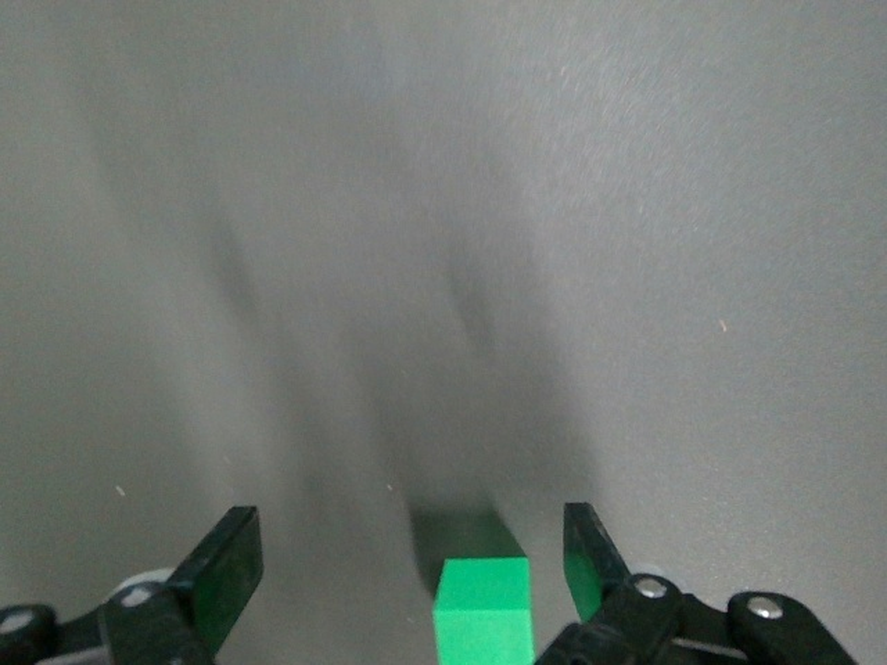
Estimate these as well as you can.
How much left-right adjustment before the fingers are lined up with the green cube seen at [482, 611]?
Maybe 1 inch to the right.

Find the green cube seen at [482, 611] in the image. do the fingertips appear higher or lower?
In the image, the fingertips appear higher than the green cube seen at [482, 611].

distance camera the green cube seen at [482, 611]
Roughly 8 inches.

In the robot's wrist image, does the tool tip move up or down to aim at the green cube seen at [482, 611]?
Down, in the camera frame.

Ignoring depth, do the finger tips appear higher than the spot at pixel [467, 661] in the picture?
Yes.

